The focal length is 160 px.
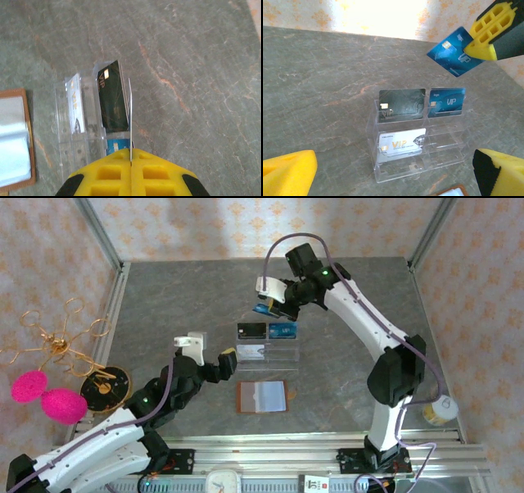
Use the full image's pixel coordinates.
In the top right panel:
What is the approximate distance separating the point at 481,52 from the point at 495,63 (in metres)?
0.66

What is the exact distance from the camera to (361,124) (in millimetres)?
336

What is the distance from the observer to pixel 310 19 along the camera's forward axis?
507 millimetres

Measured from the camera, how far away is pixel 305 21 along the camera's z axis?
50.8 centimetres

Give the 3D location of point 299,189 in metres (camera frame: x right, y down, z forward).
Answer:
(-0.046, 0.046, 0.080)

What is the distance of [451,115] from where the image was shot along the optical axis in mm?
326

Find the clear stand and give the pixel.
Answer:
(442,153)

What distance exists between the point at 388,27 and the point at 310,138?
1.578ft

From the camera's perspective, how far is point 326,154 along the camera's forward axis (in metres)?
0.28

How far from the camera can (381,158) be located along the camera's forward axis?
26.7 centimetres

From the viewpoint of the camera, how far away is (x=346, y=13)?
527 millimetres

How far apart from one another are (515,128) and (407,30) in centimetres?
49.5

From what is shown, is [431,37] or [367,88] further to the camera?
[431,37]

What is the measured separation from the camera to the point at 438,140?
0.35 m

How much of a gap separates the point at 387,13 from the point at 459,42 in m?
0.44

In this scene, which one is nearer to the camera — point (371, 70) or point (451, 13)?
point (371, 70)

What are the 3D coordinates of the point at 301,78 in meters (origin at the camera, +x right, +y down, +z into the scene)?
(-0.212, -0.046, 0.374)

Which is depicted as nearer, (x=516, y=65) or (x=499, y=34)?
(x=499, y=34)
